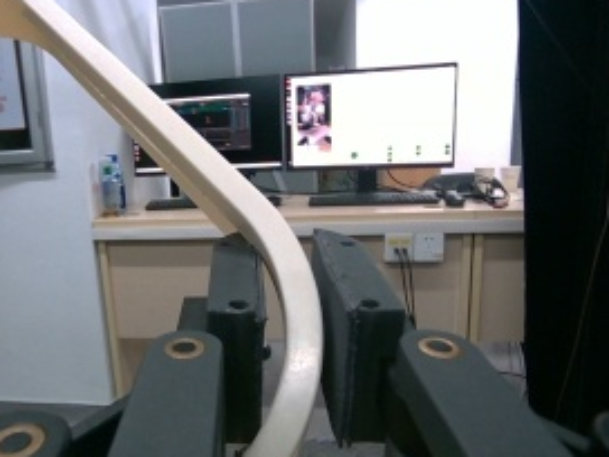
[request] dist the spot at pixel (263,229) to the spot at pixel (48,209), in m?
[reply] 1.614 m
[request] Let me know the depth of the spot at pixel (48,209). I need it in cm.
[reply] 148.3 cm
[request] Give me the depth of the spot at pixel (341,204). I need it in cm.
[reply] 165.2 cm
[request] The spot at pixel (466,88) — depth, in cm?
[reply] 267.5 cm
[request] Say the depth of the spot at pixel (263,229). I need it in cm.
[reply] 9.4 cm
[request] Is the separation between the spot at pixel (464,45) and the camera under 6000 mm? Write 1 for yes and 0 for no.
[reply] 1
